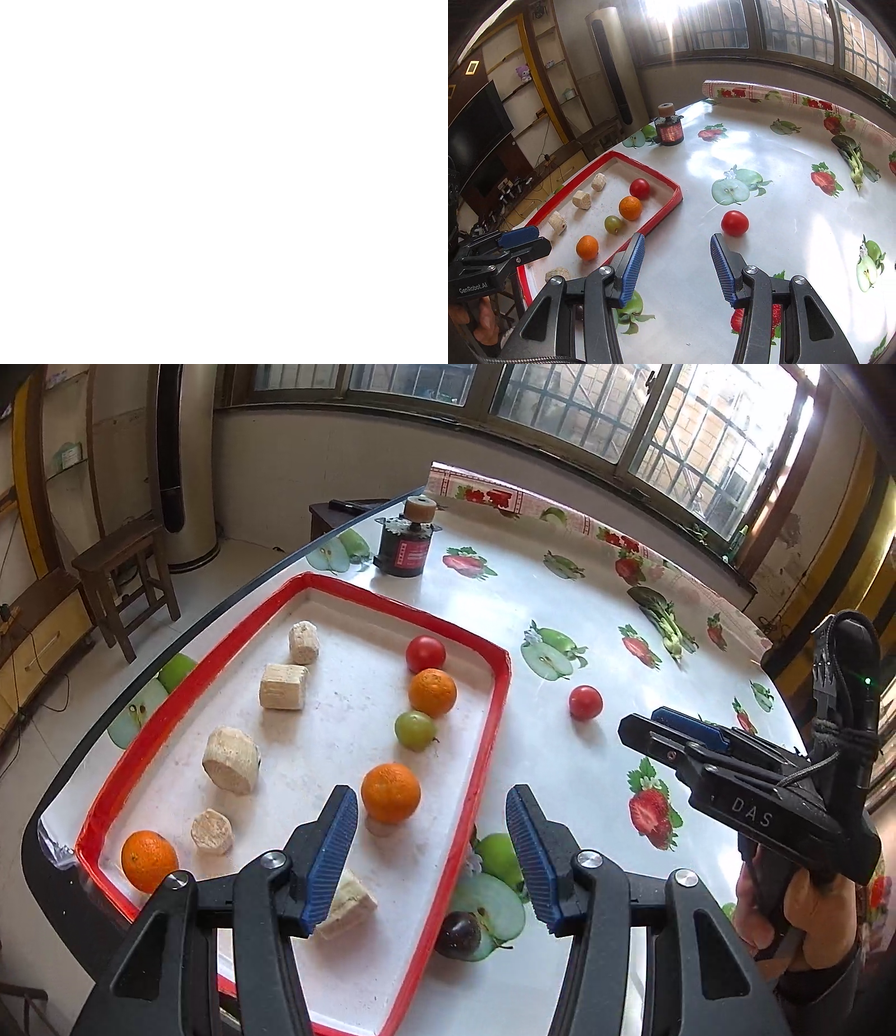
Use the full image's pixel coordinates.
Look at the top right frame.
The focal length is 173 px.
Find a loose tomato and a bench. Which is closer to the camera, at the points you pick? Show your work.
Loose tomato: at (735, 223), depth ≈ 19.3 cm
Bench: at (770, 168), depth ≈ 27.3 cm
Compare the depths: 19.3 < 27.3
Closer: loose tomato
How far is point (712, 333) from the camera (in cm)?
13.2
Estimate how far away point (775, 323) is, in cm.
12.1
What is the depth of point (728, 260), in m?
0.087
